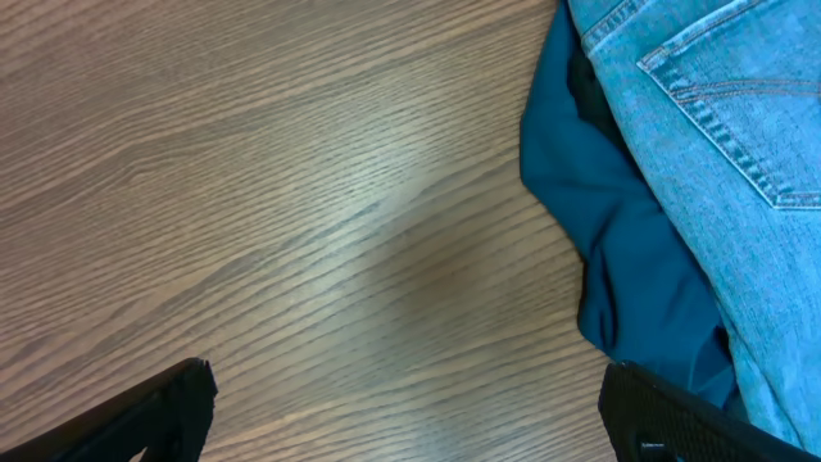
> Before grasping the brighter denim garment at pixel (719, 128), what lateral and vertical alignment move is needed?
right 7.3 in; up 0.9 in
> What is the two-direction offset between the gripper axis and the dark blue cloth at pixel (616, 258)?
right 5.3 in; down 2.3 in
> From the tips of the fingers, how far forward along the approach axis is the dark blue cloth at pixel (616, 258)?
6.6 in
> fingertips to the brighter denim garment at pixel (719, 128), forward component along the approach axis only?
7.1 in
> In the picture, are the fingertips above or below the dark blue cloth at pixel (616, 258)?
below
